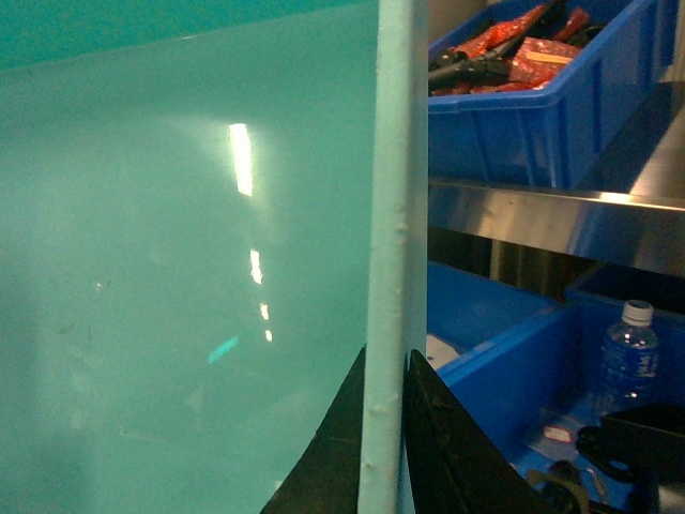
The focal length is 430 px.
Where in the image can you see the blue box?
[487,313]

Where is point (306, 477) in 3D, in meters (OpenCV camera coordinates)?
(-0.006, 0.031, 0.063)

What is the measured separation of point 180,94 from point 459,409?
0.545 feet

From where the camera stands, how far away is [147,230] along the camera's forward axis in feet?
0.580

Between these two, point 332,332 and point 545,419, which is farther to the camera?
point 545,419

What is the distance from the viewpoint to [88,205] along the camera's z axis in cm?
18.2

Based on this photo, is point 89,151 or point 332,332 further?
point 89,151

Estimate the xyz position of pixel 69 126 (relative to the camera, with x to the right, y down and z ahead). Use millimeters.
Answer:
(-122, -61, 185)

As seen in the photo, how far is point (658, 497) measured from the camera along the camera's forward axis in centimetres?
48.9

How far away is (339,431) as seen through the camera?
7.1 centimetres

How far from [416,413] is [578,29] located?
0.930 m

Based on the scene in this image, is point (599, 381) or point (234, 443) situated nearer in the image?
point (234, 443)

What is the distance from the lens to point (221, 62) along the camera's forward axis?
17.3cm

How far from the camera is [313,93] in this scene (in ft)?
0.534

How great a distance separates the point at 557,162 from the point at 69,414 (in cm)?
56.4

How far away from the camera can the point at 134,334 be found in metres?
0.175

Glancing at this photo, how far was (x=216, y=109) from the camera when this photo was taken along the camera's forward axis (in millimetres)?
172

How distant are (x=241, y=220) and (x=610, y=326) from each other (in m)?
0.650
